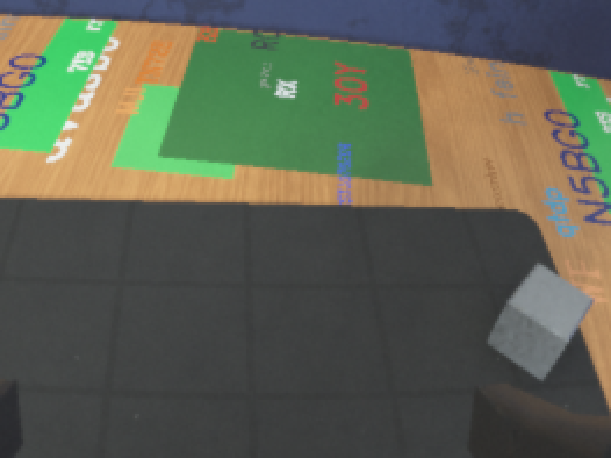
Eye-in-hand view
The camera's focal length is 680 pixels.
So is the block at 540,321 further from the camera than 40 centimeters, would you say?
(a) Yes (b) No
(b) No
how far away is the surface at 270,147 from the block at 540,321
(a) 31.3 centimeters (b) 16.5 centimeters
(b) 16.5 centimeters
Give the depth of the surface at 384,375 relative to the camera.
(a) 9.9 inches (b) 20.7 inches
(a) 9.9 inches
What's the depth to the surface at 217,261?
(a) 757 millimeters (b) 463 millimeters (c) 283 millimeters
(c) 283 millimeters
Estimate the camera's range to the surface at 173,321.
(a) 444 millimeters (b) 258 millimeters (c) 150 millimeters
(b) 258 millimeters
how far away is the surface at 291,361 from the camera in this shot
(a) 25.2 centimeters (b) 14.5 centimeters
(a) 25.2 centimeters
